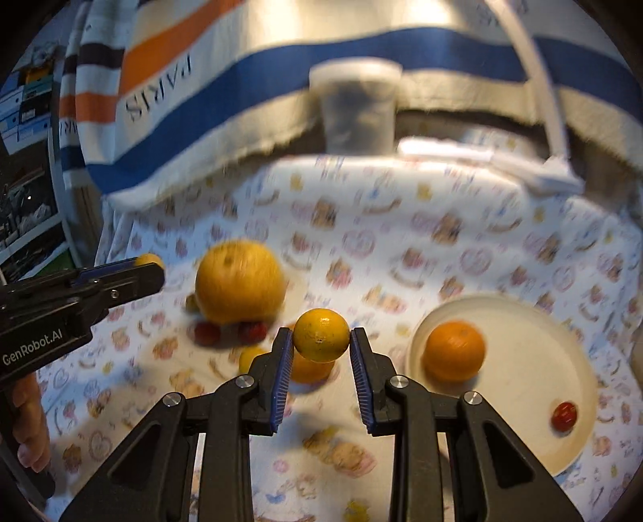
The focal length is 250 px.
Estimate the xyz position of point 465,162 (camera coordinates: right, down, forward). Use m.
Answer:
(0.160, -0.121, 0.221)

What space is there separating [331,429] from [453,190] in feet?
0.743

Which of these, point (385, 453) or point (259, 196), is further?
point (259, 196)

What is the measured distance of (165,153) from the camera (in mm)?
242

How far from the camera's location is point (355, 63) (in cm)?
17.3

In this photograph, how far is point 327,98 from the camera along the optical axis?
21.1 centimetres

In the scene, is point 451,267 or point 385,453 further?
point 451,267

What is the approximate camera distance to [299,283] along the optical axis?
0.295 m

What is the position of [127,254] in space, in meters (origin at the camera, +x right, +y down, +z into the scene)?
(-0.389, -0.034, 0.381)

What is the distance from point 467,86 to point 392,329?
29.6cm

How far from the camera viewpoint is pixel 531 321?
0.603 ft

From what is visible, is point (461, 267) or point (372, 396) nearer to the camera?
point (372, 396)

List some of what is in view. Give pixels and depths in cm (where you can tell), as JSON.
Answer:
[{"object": "small red fruit", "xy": [564, 416]}, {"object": "small yellow-orange citrus", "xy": [322, 334], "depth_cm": 11.1}, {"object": "grapefruit", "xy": [239, 287], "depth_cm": 18.8}, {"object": "white plate", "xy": [523, 386]}]

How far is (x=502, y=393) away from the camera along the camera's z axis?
0.139m

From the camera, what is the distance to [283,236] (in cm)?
29.7

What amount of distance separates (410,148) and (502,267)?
165 mm

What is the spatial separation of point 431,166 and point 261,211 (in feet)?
0.648

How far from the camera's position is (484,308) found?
21.0 centimetres
